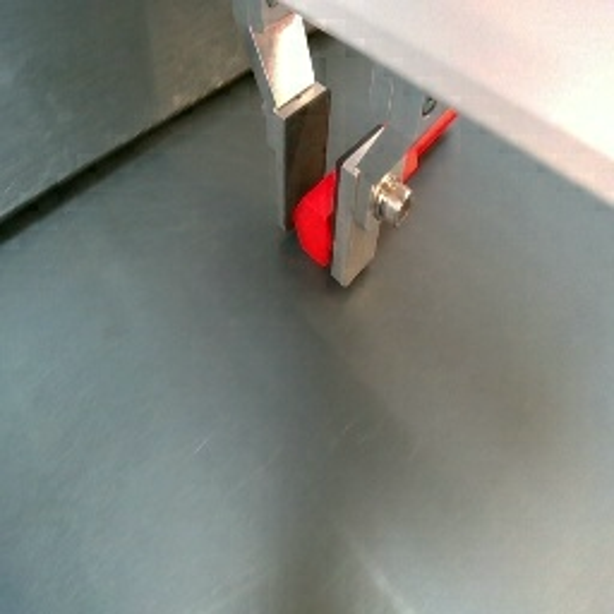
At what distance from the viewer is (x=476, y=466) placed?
116mm

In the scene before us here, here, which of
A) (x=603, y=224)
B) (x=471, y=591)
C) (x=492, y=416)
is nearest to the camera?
(x=471, y=591)

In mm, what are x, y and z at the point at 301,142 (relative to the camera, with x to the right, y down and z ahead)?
(0, -46, 138)

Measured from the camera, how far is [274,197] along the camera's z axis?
17.0 cm

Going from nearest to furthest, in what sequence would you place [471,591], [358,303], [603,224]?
[471,591] → [358,303] → [603,224]

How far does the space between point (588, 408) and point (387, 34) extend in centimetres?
11.6

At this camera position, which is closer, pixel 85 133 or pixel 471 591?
pixel 471 591

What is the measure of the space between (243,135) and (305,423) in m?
0.120

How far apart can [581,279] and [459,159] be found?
6.7 cm

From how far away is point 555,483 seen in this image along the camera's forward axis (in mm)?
114

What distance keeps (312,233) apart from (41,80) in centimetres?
12.4

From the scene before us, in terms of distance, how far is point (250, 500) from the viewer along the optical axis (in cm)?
11.1

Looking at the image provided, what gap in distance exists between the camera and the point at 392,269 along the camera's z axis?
0.151 m

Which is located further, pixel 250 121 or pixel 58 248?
pixel 250 121

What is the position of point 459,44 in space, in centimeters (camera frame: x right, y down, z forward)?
(2.8, -3.4, 6.4)

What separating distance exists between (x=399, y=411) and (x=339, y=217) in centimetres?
5.3

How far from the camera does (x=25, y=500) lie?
0.363ft

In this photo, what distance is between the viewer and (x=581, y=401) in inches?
4.96

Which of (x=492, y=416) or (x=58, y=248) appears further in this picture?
(x=58, y=248)

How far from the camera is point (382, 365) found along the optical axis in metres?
0.132

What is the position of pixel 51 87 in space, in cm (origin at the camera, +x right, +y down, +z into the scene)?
(-10.5, -7.1, 15.8)

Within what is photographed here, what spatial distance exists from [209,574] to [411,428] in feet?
0.226

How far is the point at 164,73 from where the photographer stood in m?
0.182
